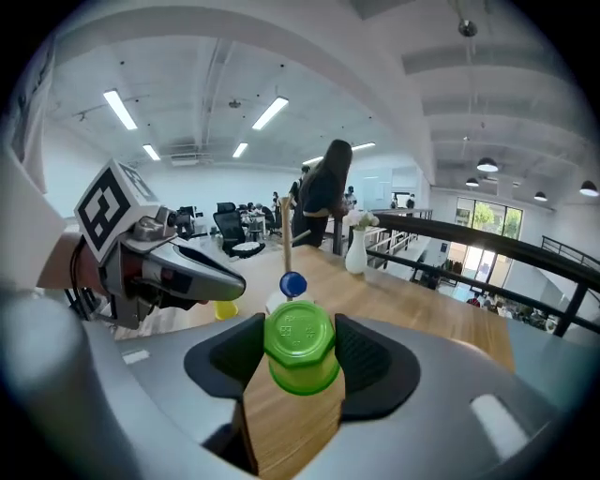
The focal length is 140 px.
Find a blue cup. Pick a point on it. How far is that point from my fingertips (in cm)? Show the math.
Where the fingertips would meet: at (291, 310), depth: about 10.7 cm
Blue cup: at (292, 283), depth: about 32.7 cm
Forward = object depth - fingertip depth = 32.7 - 10.7 = 22.0 cm
Right of the fingertips: about -1.1 cm
Down from the fingertips: about 4.1 cm
Distance = sqrt(forward^2 + right^2 + down^2) = sqrt(22.0^2 + (-1.1)^2 + 4.1^2) = 22.4 cm
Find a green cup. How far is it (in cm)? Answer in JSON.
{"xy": [300, 352], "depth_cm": 7.5}
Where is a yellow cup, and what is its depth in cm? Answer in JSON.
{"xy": [225, 307], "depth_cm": 38.0}
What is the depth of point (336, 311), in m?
0.42
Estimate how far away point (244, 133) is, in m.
3.80
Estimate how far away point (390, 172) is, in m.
4.14
